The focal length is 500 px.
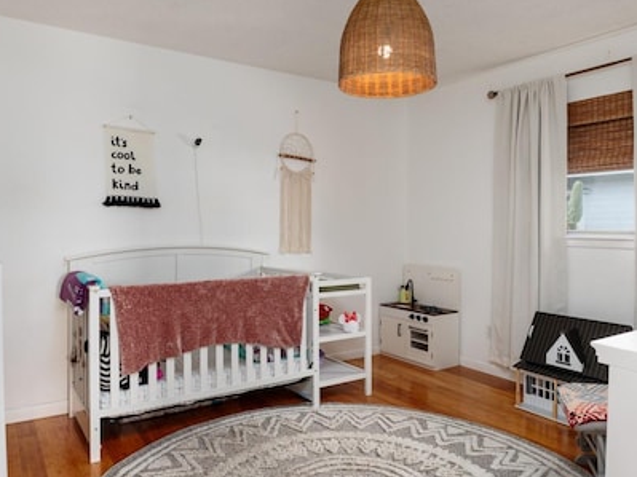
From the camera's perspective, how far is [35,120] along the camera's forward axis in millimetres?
2895

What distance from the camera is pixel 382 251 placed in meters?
4.41

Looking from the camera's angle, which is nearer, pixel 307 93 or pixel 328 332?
pixel 328 332

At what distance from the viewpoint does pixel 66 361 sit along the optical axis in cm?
302

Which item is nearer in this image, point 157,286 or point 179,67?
point 157,286

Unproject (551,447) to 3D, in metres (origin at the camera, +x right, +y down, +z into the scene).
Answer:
(1.18, 1.06, 2.56)

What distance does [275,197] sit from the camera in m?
3.84

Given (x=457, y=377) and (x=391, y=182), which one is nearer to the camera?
(x=457, y=377)

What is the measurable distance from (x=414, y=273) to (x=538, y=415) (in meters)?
1.68

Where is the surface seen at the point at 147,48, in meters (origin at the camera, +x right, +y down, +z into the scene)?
(-1.13, -1.25, 3.25)

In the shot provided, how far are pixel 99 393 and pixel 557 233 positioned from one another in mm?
2880

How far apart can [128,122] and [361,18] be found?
1.95 meters

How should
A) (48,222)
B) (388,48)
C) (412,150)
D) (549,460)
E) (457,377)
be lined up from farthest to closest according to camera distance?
(412,150) → (457,377) → (48,222) → (549,460) → (388,48)

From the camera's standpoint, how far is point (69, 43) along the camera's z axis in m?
2.98

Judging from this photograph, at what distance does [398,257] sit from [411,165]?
33.1 inches

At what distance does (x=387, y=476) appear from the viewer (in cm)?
223

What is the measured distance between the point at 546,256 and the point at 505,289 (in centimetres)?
40

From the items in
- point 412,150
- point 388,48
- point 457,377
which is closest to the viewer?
point 388,48

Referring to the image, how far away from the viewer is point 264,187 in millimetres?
3776

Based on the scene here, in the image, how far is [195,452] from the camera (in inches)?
96.2

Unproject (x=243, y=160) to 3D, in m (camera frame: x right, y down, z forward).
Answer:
(-0.56, -0.58, 3.67)

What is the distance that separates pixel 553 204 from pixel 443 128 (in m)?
1.21

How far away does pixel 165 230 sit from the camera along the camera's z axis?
11.0 feet
